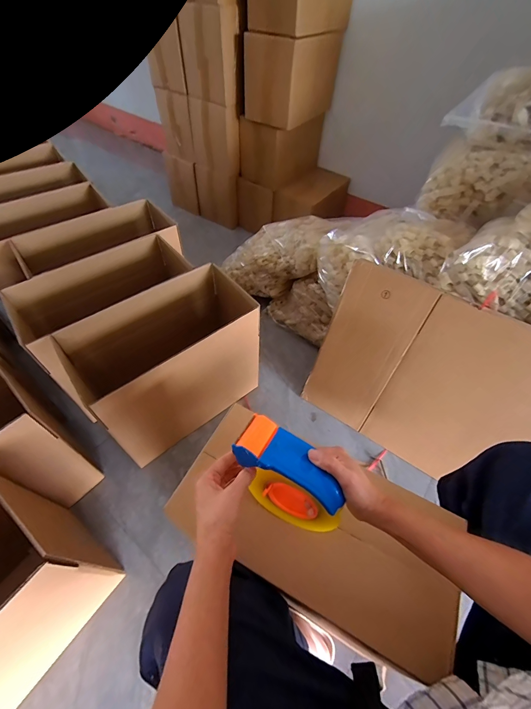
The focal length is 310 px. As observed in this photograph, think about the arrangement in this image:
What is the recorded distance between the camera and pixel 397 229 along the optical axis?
0.752 metres

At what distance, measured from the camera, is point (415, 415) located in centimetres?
84.0

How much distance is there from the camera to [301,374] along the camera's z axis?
41.39 inches

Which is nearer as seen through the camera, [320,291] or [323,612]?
[323,612]

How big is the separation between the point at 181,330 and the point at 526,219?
86.5cm

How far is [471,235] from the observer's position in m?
0.803

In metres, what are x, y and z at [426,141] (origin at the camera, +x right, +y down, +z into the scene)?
(0.735, -0.971, 1.427)

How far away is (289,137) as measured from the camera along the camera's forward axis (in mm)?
1217

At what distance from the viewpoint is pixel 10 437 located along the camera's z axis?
56.6 cm

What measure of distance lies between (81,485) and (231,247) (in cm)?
113.6

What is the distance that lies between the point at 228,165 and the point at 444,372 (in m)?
1.216

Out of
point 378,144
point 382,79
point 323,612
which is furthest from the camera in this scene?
point 378,144

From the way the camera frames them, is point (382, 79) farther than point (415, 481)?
Yes

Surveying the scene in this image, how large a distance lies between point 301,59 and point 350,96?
29.55 inches

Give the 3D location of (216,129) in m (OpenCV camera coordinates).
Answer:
(-0.197, -0.911, 1.269)

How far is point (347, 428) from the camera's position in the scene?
934 mm

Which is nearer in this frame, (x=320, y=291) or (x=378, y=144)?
(x=320, y=291)

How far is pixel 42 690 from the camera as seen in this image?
59.7cm

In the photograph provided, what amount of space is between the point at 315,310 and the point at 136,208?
66.3 cm

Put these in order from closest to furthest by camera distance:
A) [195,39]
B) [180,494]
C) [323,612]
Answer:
[323,612], [180,494], [195,39]

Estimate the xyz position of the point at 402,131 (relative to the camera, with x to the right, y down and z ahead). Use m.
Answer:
(0.650, -1.059, 1.485)

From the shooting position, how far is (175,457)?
0.884 meters

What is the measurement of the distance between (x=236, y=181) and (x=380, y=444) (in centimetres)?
124.9
